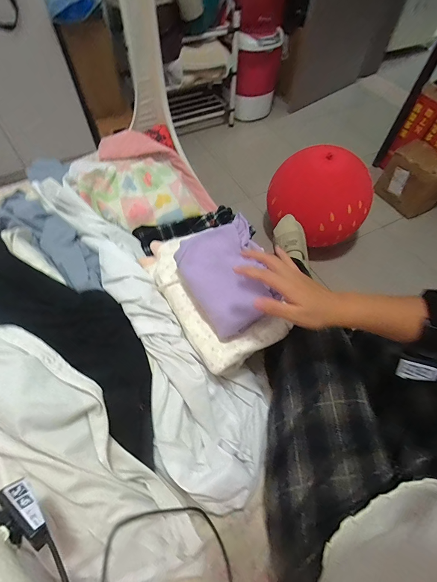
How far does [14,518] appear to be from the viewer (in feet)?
0.970

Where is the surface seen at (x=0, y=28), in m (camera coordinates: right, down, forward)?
(-0.881, -1.060, 1.174)

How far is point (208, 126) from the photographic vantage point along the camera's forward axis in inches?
80.63

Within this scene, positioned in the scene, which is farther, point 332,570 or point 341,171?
point 341,171

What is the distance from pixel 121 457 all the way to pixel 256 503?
0.786 ft

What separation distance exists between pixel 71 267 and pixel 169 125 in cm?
56.9

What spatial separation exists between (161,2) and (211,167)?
0.831 meters

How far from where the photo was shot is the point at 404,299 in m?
0.371

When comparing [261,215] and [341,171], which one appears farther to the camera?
[261,215]

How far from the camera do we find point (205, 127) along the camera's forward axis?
2043 millimetres

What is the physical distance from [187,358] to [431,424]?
427mm

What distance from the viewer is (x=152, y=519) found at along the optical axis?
430 millimetres

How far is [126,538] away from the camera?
41.6cm

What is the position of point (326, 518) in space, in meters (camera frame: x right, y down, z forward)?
(0.139, 0.292, 0.372)

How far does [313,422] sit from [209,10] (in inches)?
80.36

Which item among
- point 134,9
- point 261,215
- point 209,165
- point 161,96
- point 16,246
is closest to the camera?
point 16,246

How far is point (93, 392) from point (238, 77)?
7.078ft

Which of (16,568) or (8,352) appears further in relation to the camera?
(8,352)

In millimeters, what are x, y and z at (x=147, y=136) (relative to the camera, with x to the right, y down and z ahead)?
(-216, -471, 887)

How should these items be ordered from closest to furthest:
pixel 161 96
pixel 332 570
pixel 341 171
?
1. pixel 332 570
2. pixel 161 96
3. pixel 341 171

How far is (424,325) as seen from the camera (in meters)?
0.350

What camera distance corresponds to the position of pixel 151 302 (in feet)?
1.822

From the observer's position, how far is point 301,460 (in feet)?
1.358
